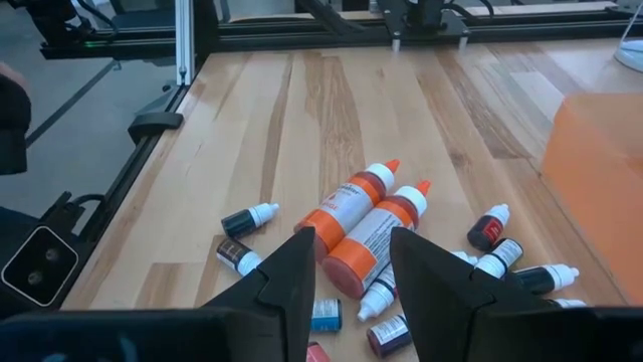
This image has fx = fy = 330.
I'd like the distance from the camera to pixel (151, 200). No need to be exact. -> Somewhere near 12 inches.
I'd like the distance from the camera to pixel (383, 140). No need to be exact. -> Somewhere near 14 inches.
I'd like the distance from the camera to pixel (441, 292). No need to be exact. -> Somewhere near 3 inches.
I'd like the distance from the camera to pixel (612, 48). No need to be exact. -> Somewhere near 20 inches.
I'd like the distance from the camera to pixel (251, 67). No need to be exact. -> Somewhere near 20 inches.
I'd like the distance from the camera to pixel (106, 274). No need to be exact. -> Somewhere near 10 inches.
